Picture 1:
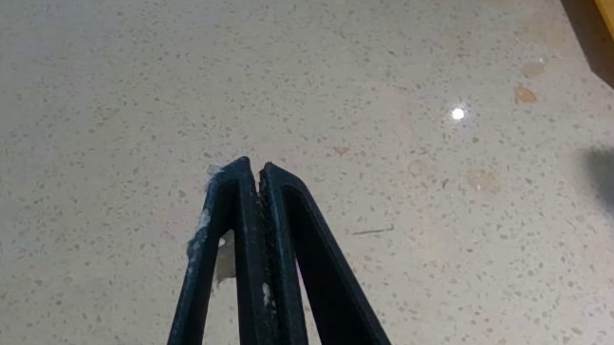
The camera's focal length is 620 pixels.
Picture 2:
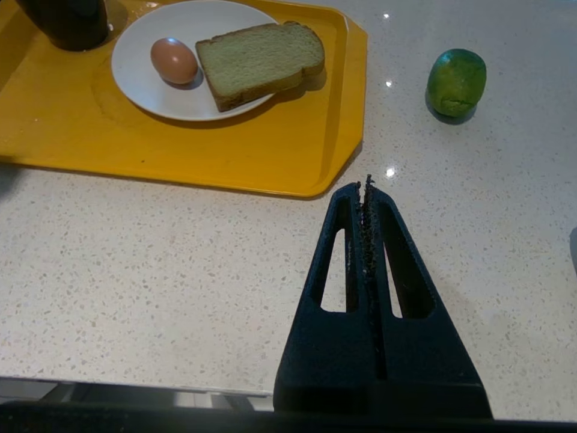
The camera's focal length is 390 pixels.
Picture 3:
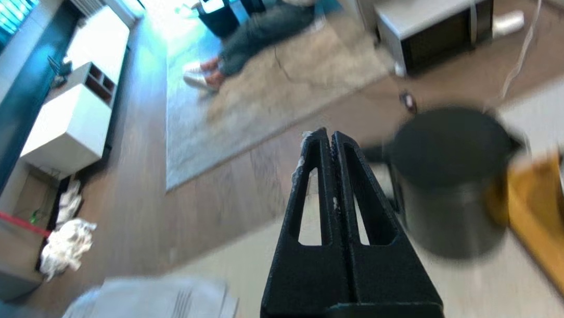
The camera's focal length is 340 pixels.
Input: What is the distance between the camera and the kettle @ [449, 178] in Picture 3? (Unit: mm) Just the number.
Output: 312
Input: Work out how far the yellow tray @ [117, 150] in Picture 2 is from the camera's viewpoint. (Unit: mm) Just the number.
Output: 410
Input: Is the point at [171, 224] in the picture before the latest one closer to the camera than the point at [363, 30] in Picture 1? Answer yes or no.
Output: yes
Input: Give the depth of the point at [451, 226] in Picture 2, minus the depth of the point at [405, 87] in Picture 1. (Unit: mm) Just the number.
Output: -85
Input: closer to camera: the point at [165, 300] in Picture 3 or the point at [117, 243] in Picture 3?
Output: point at [165, 300] in Picture 3
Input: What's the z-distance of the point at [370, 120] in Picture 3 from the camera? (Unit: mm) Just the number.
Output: 1803
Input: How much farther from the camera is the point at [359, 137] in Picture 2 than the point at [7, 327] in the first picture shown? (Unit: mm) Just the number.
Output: 67
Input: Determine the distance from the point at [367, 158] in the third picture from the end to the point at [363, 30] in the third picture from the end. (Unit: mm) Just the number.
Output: 113
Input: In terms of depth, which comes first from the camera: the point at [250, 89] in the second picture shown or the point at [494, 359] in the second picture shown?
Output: point at [494, 359] in the second picture shown
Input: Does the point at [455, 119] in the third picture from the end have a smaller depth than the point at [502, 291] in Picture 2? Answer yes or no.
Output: no
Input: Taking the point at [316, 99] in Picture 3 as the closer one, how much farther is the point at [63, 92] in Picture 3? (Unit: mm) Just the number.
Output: 862
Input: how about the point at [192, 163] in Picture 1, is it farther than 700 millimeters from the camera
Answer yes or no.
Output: no
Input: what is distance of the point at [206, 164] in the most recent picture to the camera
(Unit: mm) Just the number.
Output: 2198
